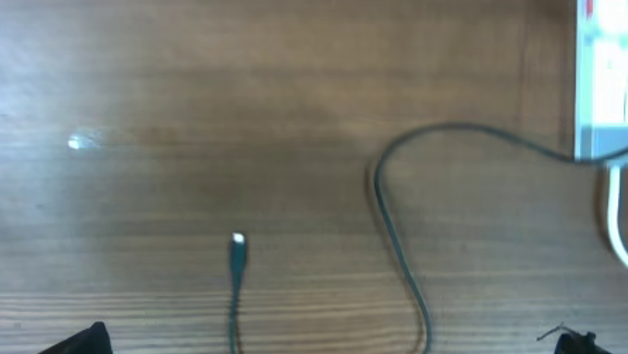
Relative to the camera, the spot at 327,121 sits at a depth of 38.8cm.
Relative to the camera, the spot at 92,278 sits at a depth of 38.6cm.
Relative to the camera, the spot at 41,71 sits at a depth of 38.4cm.
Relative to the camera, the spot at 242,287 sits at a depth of 38.8cm.
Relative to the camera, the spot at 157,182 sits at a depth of 38.6cm.
